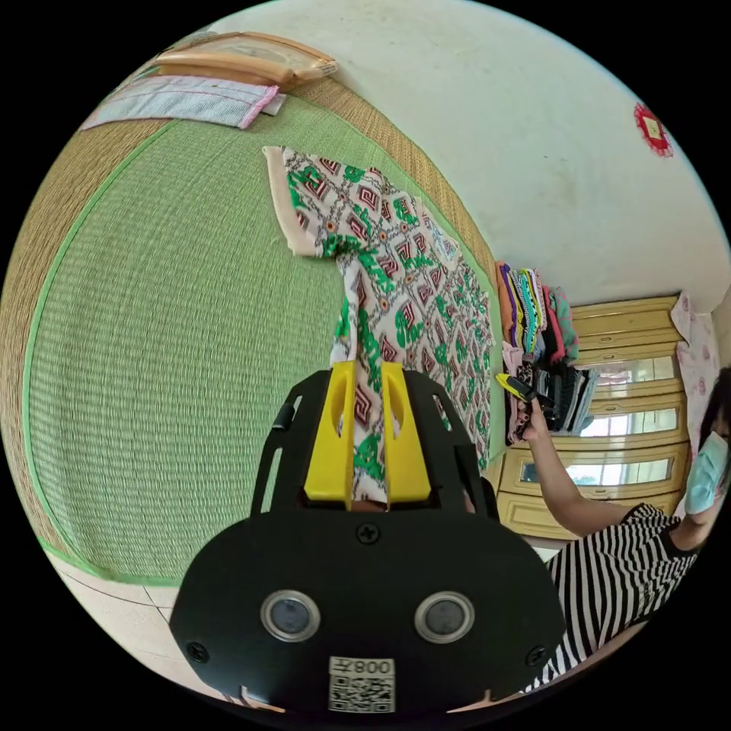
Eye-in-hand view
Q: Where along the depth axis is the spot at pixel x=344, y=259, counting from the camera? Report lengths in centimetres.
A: 20.9 centimetres.
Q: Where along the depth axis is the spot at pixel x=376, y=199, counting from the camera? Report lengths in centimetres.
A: 24.6 centimetres.
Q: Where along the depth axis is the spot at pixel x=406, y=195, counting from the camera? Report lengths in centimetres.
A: 30.6 centimetres.
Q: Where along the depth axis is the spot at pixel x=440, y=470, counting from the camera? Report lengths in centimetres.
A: 6.8 centimetres.
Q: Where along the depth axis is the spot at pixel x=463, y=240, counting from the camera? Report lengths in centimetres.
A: 51.9 centimetres.
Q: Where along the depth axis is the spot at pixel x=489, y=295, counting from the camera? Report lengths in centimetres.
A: 65.6 centimetres.
